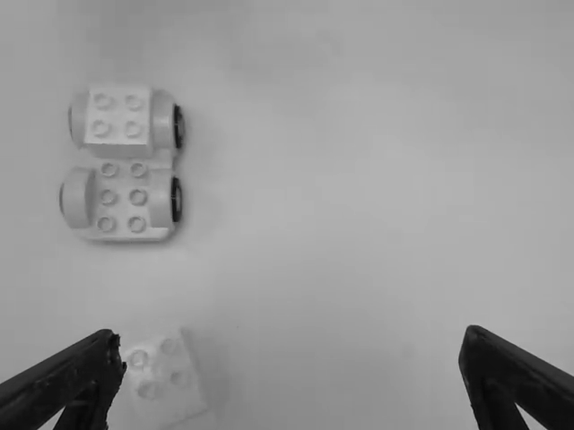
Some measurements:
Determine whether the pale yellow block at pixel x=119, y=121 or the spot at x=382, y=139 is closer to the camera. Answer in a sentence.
From the camera's viewpoint, the closer of the pale yellow block at pixel x=119, y=121 and the spot at x=382, y=139 is the pale yellow block at pixel x=119, y=121.
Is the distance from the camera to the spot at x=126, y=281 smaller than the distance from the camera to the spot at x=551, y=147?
yes
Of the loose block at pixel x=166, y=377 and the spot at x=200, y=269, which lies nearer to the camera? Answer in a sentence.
Of the loose block at pixel x=166, y=377 and the spot at x=200, y=269, the one in front from the camera's view is the loose block at pixel x=166, y=377.
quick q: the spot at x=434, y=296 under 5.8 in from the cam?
no
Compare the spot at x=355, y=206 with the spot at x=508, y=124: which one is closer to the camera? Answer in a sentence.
Looking at the spot at x=355, y=206 and the spot at x=508, y=124, what sits nearer the lens is the spot at x=355, y=206.
